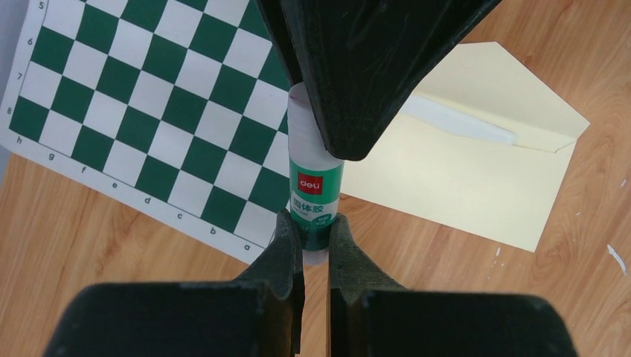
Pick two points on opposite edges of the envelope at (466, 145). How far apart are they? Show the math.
Actual size ≈ 15.5 cm
Opposite edges: (434, 221), (506, 51)
Size in pixels = √((506 − 434)² + (221 − 51)²) = 185 px
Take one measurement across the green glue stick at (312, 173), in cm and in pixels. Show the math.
Actual size ≈ 1.7 cm
Opposite edges: (290, 174), (341, 172)
Size in pixels = √((341 − 290)² + (174 − 172)²) = 51 px
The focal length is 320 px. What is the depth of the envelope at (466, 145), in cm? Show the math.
Distance = focal length × actual size ÷ size in pixels = 320 × 15.5 ÷ 185 = 26.8 cm
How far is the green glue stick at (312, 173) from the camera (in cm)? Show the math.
Distance = focal length × actual size ÷ size in pixels = 320 × 1.7 ÷ 51 = 10.7 cm
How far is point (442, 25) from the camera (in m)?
0.074
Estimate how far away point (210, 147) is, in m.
0.314
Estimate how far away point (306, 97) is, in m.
0.092
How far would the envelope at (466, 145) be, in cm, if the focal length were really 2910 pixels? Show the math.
Distance = focal length × actual size ÷ size in pixels = 2910 × 15.5 ÷ 185 = 243.8 cm
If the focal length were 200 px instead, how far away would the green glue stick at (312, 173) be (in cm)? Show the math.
Distance = focal length × actual size ÷ size in pixels = 200 × 1.7 ÷ 51 = 6.7 cm
